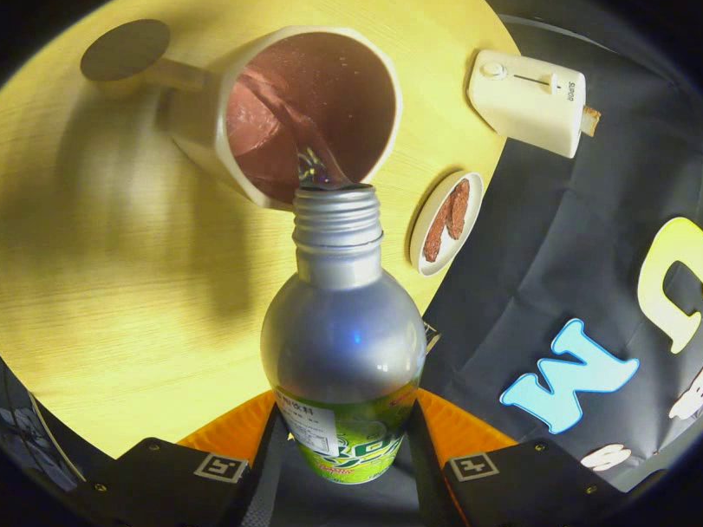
The vector from the cup located at <309, 107> to pixel <358, 109> has a length of 1.4 inches.
Pixel <217, 294> is at a depth of 8.9 inches.
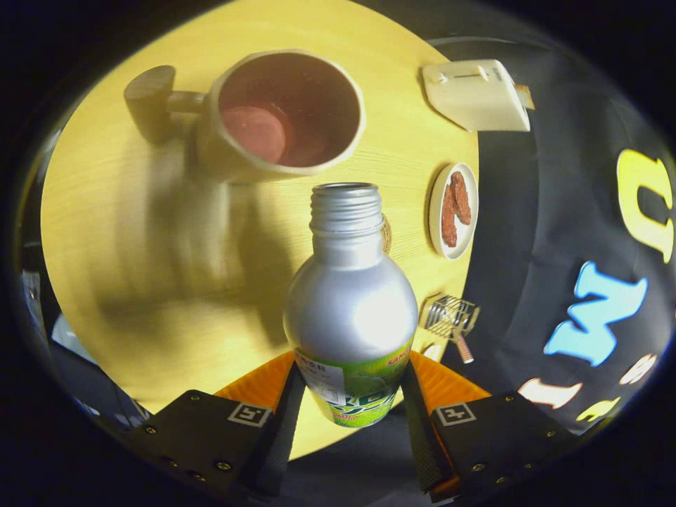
The vector from the cup located at <281, 116> to pixel <463, 351> has a length of 16.0 inches.
Pixel <216, 320> is at a depth of 7.4 inches.
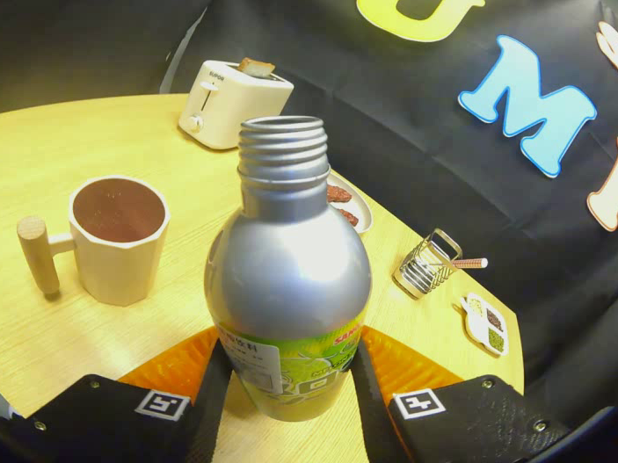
The vector from the small spice dish located at <484, 323> to the silver metal bottle located at <288, 273> has a length of 19.7 inches.
The silver metal bottle located at <288, 273> is at a depth of 3.2 inches.
